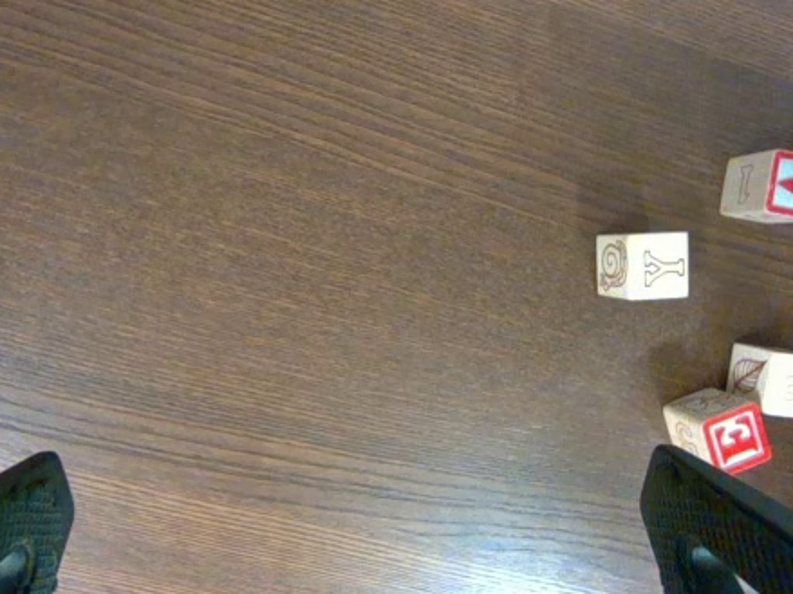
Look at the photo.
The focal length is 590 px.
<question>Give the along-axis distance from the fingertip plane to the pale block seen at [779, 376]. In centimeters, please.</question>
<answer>15.9</answer>
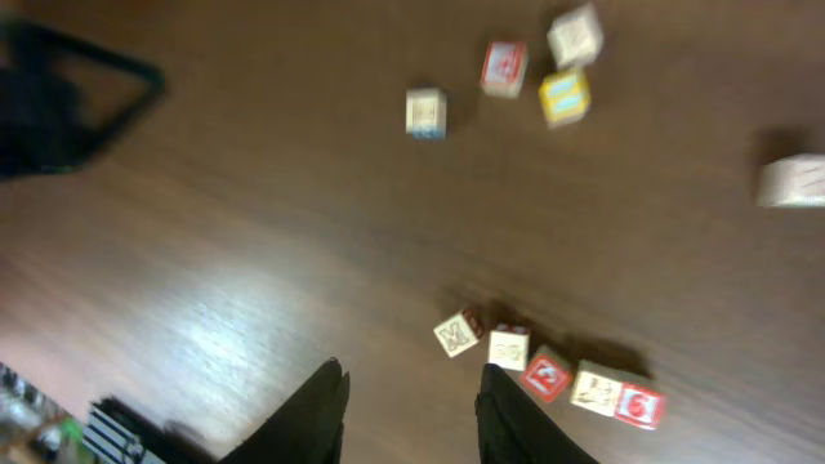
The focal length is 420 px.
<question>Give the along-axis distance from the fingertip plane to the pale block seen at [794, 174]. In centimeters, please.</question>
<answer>20.3</answer>
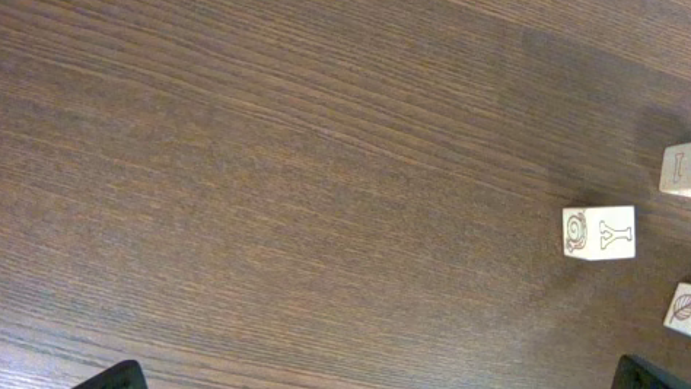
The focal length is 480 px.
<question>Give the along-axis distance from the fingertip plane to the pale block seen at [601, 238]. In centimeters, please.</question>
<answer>17.0</answer>
